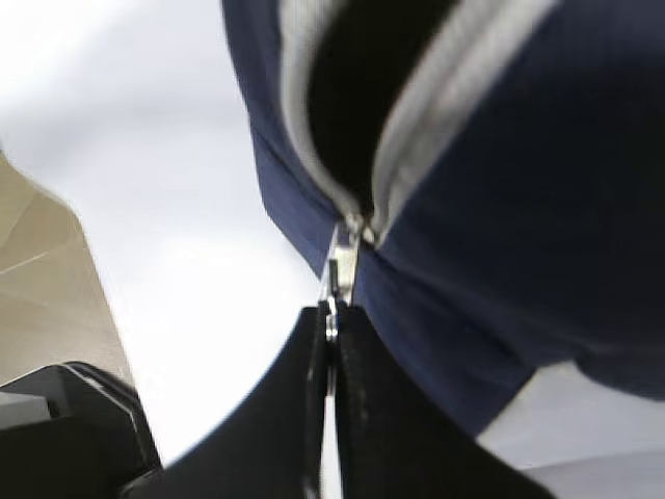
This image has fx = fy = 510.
### Does the camera see point <160, 435> at a greater distance than point <31, 374>?
no

### Estimate the true distance between point <198, 450> and point <31, 374>. (Unit: millimetres)
1015 mm

### For the log: distance between point <378, 383> and point <160, 435> (millimetres)?
171 mm

### What's the z-distance of point <378, 383> from the camera (millimetres)?
83 mm

### Determine the distance from point <235, 147> to point <53, 324>. (Unit: millimetres)
958 mm

### Can you tell how far point <53, 324> is from the camera (millimetres)?
1048 mm

